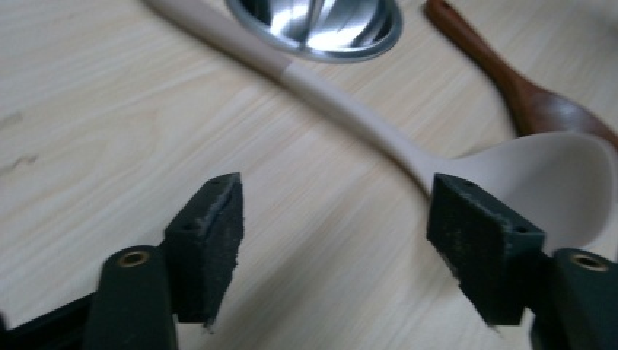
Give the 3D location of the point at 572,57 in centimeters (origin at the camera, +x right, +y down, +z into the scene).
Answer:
(25.2, -11.3, 30.0)

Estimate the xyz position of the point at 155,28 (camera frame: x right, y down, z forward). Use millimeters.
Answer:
(-101, -96, 205)

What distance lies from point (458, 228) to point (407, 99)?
15.6 centimetres

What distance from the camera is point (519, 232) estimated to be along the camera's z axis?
67 millimetres

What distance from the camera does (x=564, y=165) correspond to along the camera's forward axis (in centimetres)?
17.2

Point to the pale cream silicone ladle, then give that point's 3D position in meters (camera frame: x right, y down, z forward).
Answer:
(534, 184), at (0.131, 0.005, 0.183)

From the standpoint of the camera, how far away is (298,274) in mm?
149

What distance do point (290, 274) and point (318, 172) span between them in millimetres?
58

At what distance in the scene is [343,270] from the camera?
154mm

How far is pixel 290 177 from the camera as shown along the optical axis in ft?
0.568

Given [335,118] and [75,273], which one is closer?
[75,273]

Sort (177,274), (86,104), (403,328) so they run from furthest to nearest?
1. (86,104)
2. (403,328)
3. (177,274)

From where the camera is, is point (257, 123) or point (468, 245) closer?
point (468, 245)

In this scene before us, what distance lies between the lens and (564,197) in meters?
0.169

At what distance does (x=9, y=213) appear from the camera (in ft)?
0.446

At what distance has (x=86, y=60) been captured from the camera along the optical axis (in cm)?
18.2

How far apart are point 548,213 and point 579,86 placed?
182 mm

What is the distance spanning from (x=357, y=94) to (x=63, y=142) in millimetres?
170
